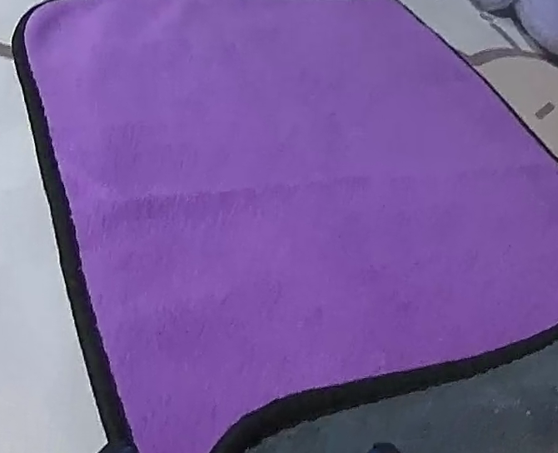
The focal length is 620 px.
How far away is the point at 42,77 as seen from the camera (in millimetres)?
287

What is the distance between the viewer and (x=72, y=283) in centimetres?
20.8

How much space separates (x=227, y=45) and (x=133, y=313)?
193mm

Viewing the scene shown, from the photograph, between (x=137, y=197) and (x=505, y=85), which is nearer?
(x=137, y=197)

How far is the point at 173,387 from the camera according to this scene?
189 millimetres

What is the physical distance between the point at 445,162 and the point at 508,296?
0.087 metres

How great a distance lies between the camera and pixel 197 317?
0.211 m

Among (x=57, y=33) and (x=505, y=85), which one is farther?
(x=505, y=85)

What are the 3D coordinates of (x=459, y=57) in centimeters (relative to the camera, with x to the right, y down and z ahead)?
(13.1, -12.6, 43.0)

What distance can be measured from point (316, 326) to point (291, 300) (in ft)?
0.045

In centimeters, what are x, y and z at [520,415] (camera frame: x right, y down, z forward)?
(8.7, 6.5, 20.2)

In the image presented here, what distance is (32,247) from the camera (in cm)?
22.0

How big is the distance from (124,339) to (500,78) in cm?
35.3

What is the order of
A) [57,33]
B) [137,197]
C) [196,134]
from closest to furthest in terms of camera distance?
1. [137,197]
2. [196,134]
3. [57,33]

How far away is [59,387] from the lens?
0.185m

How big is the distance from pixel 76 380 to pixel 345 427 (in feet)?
0.283

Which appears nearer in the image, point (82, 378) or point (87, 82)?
point (82, 378)

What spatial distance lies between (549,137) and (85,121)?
0.296 meters

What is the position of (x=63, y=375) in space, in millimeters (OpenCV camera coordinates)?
(-69, 47, 188)

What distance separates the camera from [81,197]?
0.773 feet

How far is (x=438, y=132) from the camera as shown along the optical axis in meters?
0.342

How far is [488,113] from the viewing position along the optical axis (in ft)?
1.241

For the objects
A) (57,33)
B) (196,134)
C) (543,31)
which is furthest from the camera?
(543,31)
